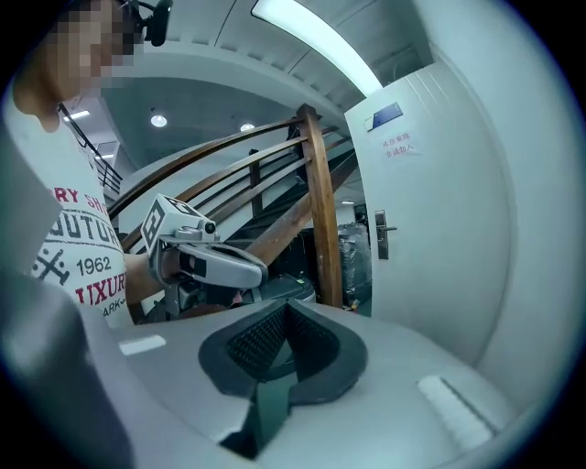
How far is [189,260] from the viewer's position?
142 millimetres

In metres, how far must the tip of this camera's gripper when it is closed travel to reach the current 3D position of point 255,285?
0.04

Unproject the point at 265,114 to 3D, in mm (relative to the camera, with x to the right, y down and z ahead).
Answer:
(-446, -1969, 1876)

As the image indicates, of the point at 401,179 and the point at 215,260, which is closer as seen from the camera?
the point at 215,260

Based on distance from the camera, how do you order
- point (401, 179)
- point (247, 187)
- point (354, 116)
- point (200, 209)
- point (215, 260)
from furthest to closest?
point (247, 187) → point (200, 209) → point (354, 116) → point (401, 179) → point (215, 260)

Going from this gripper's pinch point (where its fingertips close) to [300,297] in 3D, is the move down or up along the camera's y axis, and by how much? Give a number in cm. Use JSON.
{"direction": "down", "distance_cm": 37.8}

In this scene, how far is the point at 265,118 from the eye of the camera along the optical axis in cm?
195.3

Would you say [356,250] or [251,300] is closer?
[251,300]

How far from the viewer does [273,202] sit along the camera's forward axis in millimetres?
2405

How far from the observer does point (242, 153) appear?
2240 mm

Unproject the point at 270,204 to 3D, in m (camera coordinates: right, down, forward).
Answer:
(-0.366, -0.486, 2.333)

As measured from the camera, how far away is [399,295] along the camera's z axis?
2.518 ft

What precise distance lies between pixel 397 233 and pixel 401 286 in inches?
14.34

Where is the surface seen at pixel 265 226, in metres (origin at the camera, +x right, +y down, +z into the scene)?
(-0.273, -0.066, 1.439)

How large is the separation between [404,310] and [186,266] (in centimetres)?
119.6

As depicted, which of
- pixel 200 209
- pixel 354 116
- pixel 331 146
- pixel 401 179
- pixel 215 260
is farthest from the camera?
pixel 200 209

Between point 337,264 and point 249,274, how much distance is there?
45.94 inches

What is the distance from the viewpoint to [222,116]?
1648 millimetres

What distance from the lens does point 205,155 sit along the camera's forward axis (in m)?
0.67

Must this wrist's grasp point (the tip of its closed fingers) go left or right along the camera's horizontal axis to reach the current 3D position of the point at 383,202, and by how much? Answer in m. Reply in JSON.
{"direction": "right", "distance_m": 0.629}

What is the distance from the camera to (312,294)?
3.076 ft

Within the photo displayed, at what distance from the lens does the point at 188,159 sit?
0.58m

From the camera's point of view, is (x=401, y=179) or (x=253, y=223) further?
(x=253, y=223)

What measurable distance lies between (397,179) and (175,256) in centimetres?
107.4

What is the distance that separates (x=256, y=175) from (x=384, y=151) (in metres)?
2.07

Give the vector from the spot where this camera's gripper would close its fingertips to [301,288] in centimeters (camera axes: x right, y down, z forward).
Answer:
(7.5, 33.0, 81.4)

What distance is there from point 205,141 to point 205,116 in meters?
0.49
